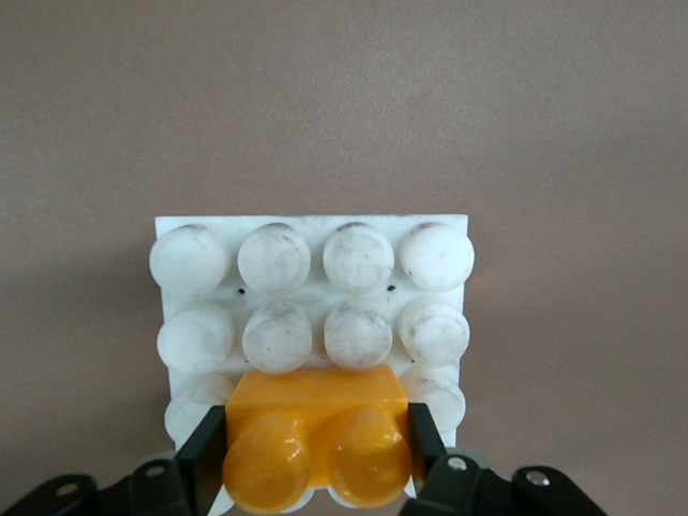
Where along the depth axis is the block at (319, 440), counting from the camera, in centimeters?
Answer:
13.8 cm
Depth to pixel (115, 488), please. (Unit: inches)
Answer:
4.4 in
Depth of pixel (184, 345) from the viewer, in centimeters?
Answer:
16.2 cm
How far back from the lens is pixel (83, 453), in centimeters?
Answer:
18.4 cm
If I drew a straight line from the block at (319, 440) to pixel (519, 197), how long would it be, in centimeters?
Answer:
12.8 cm
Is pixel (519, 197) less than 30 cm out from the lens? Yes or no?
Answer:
yes
